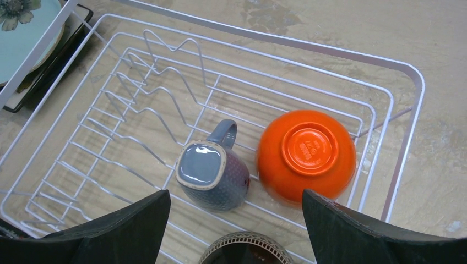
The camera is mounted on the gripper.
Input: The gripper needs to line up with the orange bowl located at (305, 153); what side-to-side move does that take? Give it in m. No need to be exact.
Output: Right: 0.07 m
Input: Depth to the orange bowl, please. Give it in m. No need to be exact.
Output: 0.22 m
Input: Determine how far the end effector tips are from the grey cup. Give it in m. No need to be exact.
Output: 0.06 m
